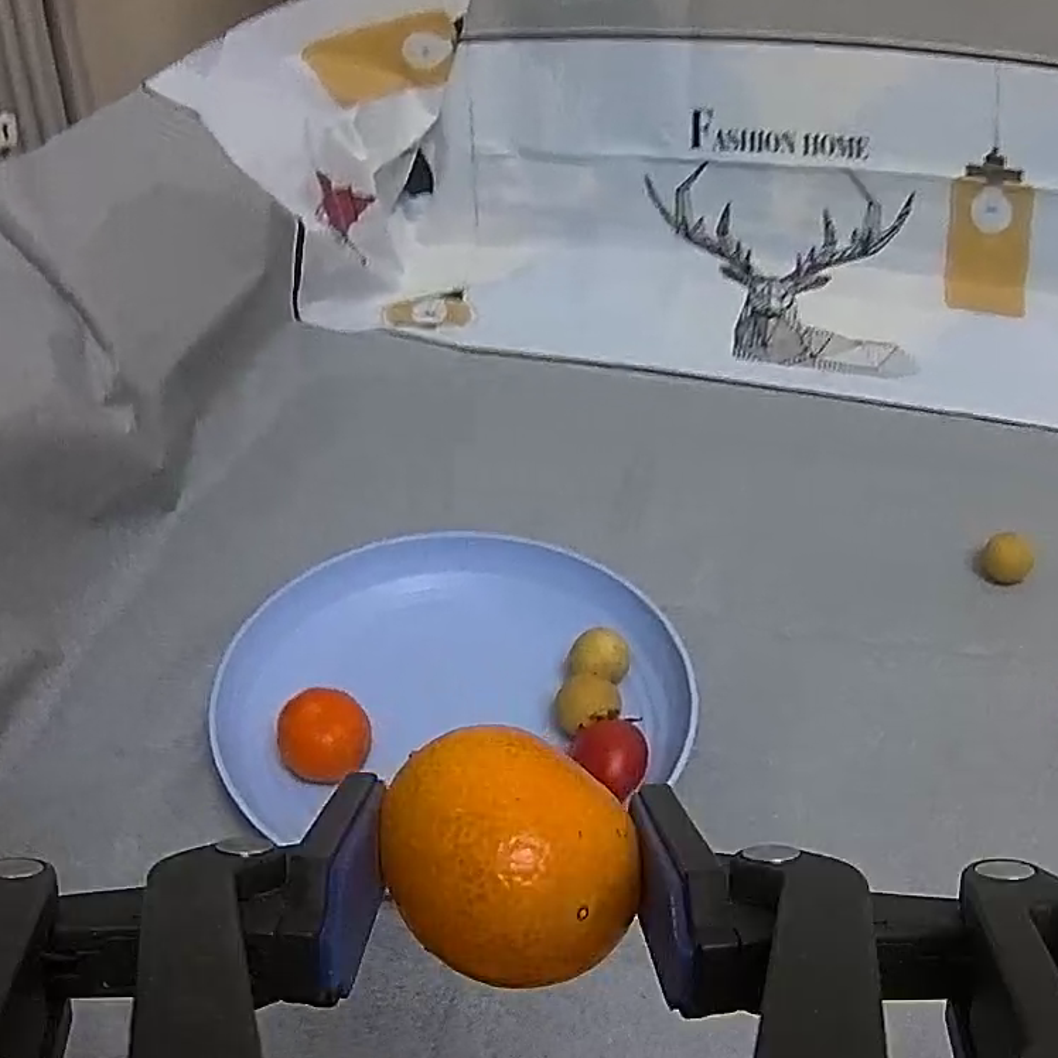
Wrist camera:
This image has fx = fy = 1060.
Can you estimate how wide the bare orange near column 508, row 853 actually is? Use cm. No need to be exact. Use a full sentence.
Measured across, the bare orange near column 508, row 853 comes to 3 cm.
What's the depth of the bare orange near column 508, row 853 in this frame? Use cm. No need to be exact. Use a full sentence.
Along the camera's viewing axis, the bare orange near column 508, row 853 is 11 cm out.
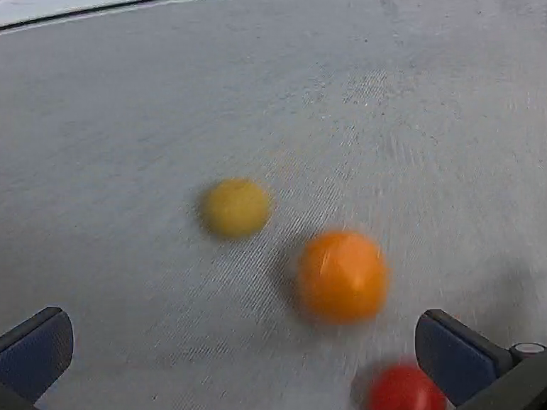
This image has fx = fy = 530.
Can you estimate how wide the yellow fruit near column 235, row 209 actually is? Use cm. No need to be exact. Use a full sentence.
Measured across, the yellow fruit near column 235, row 209 comes to 3 cm.
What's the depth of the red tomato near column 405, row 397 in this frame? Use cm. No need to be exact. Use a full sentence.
Along the camera's viewing axis, the red tomato near column 405, row 397 is 19 cm out.
